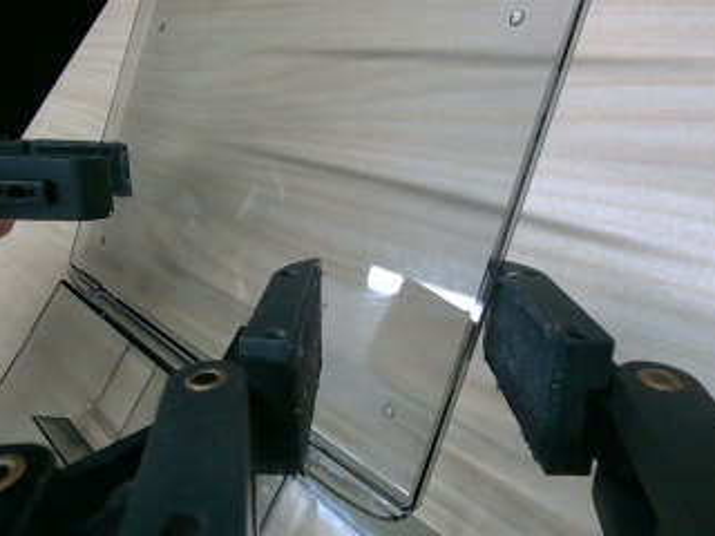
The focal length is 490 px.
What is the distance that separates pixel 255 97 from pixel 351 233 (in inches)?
4.64

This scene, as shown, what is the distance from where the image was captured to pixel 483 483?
0.136 metres

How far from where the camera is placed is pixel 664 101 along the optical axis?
150 mm

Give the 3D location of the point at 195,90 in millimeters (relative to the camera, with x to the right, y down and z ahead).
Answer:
(-99, -109, 299)

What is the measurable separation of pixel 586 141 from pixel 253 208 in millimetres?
144

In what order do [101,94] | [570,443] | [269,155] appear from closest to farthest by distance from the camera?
[570,443] → [269,155] → [101,94]

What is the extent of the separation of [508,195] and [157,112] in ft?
0.805

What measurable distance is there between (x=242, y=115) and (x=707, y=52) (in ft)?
0.678

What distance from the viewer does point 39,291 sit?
0.306m

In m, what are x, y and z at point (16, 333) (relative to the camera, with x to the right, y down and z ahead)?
(-0.211, 0.041, 0.302)

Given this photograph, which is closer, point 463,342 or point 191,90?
point 463,342

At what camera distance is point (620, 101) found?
0.157 m

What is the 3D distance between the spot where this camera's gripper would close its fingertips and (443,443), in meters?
0.060

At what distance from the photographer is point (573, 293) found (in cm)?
14.3

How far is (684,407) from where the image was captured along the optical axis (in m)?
0.060

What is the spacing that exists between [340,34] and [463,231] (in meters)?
0.138

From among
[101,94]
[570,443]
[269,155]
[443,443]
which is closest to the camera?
[570,443]

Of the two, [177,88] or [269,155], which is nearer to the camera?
[269,155]

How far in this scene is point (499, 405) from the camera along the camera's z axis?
14.2 centimetres

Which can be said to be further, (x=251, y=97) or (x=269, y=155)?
(x=251, y=97)

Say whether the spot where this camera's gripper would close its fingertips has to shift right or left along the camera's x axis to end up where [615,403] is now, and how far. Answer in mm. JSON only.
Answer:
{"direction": "right", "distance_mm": 25}

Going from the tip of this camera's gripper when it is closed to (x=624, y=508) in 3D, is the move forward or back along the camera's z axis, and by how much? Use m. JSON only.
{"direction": "back", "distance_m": 0.051}

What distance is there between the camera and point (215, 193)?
0.249m

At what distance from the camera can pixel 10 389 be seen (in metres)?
0.280

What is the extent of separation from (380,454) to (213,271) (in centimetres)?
12.0

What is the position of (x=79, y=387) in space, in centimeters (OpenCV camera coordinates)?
(-14.1, 6.1, 24.6)

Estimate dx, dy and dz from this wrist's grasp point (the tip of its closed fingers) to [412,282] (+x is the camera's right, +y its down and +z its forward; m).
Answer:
(0.009, -0.001, 0.060)
